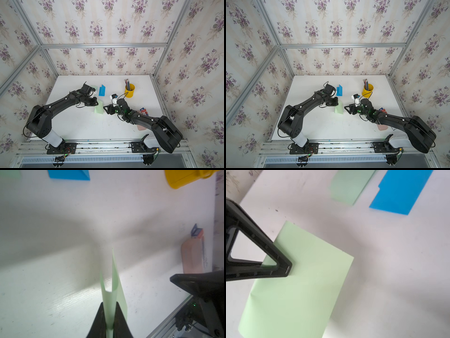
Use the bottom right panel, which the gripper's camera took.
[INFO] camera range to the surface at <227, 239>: 0.12 m.
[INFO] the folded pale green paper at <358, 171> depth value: 0.31 m.
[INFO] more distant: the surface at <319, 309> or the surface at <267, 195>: The surface at <267, 195>.
